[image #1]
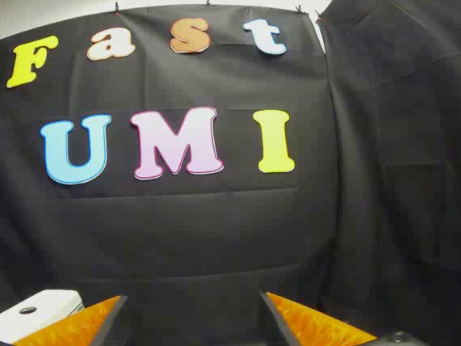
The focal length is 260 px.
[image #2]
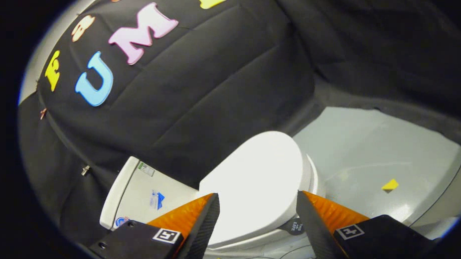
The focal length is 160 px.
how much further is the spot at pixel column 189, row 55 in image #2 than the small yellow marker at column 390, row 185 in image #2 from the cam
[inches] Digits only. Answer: 17.6
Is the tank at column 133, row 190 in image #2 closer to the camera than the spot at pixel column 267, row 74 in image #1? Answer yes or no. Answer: yes
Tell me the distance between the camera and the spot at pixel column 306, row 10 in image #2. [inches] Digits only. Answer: 22.1
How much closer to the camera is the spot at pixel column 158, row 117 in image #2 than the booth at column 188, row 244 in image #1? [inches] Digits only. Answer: 5.2
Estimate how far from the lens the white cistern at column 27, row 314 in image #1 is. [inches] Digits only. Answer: 14.5
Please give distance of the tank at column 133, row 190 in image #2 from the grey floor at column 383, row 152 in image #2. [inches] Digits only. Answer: 36.8
